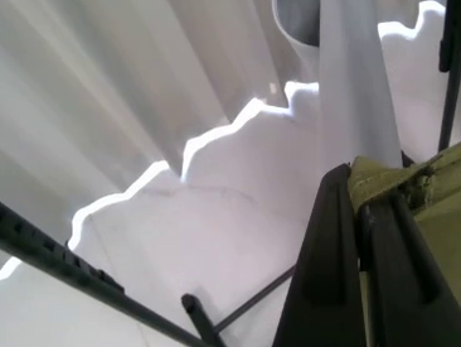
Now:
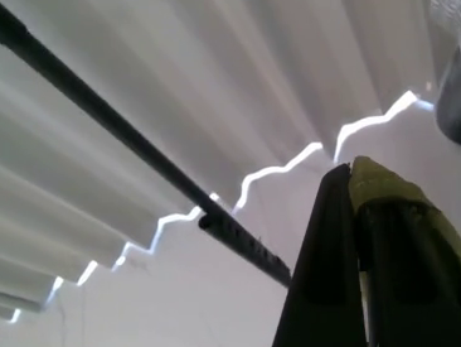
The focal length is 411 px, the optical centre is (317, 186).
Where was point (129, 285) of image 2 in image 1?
out of view
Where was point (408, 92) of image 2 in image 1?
[254, 99]
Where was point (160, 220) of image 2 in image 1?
out of view
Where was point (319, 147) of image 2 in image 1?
[165, 166]
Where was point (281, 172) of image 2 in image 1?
[122, 200]
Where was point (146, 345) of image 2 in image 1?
out of view
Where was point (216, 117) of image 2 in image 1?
[21, 136]
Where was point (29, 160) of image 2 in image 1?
out of view
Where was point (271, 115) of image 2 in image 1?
[98, 130]
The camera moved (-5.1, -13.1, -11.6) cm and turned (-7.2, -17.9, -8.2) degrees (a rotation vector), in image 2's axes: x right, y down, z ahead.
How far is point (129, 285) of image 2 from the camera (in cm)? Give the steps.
In image 1: out of view, so can't triangulate
Depth by eye: about 153.0 cm
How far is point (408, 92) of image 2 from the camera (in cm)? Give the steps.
In image 1: (254, 99)
Lens distortion: small
Without the rotation = (254, 99) rotated by (7.2, 17.9, 8.2) degrees = (401, 43)
Parallax in y = 43 - 92 = -49 px
Pixels from centre = 43 - 186 = -143 px
Depth = (focal length * move down - pixels from centre * move ahead) / parallax = (411 * (-13.1) - (-143) * (-11.6)) / (-49) = (-5384.1 - 1658.8) / (-49) = -7042.9 / (-49) = 143.7 cm
